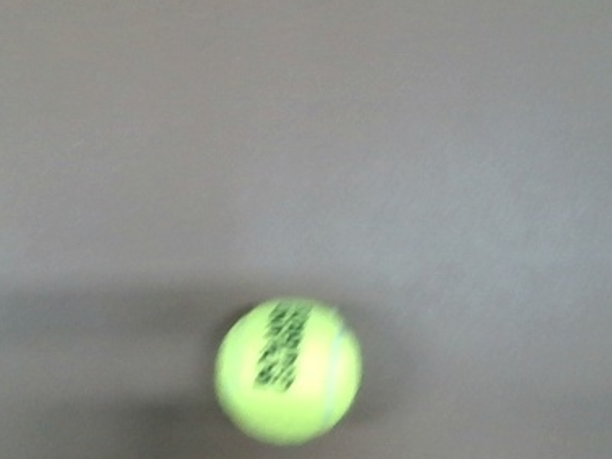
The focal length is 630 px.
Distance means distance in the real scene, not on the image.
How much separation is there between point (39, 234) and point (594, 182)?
308 mm

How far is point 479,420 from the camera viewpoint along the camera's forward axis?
13.21 inches

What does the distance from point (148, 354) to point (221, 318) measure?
0.149 ft

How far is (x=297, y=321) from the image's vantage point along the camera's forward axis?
0.292 meters

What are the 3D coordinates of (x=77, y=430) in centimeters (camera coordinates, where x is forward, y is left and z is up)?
(34.2, 12.8, -11.2)

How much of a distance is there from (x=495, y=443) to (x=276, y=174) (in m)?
0.188

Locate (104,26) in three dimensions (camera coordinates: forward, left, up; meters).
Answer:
(0.360, 0.115, 0.115)

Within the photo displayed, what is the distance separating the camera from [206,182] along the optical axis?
35.1cm

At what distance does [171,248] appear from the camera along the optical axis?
1.144 ft

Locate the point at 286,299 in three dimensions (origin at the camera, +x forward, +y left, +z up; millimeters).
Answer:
(344, 11, -39)

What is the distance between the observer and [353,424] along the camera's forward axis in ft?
1.109

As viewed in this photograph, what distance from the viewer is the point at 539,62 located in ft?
1.146

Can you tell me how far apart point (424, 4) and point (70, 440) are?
31.3 cm

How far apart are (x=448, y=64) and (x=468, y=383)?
17.5 cm

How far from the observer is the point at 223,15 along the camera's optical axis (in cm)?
35.8

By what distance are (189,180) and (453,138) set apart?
14.8 centimetres

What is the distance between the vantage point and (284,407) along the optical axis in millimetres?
282

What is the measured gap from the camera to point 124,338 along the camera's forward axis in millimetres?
346
